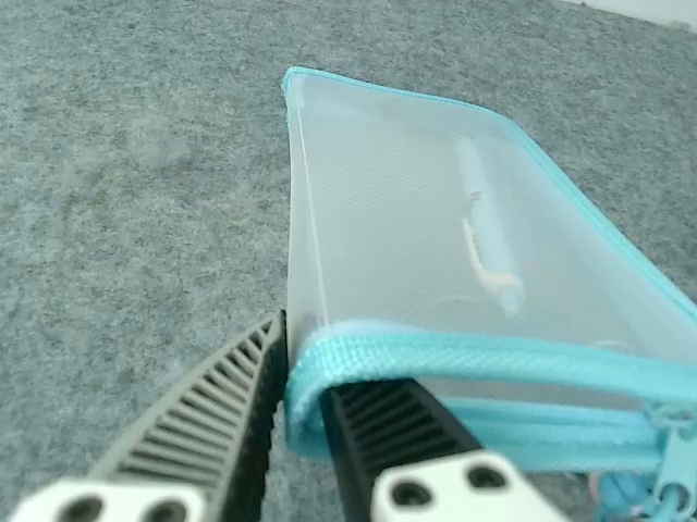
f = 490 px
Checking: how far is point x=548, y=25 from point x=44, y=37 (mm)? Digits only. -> 299
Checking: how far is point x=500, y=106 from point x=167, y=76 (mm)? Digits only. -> 183
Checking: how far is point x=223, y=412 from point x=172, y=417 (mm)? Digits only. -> 10
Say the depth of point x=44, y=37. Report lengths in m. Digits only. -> 0.265
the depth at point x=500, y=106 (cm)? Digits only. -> 27.9
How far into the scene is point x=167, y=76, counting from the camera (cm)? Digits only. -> 26.1
